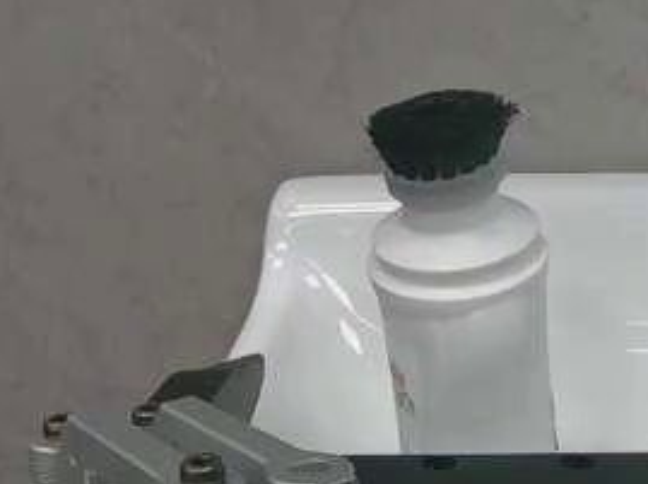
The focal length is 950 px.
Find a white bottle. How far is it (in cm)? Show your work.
Position in the image: (458, 261)
Opposite edges: (381, 310), (544, 302)
Size in pixels = √((544 − 381)² + (310 − 302)²) = 163 px
True size ≈ 3.6 cm
Distance = focal length × true size / size in pixels = 950 × 3.6 / 163 = 21.0 cm
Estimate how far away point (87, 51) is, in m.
0.373
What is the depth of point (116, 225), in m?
0.403
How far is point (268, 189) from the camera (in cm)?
38.5
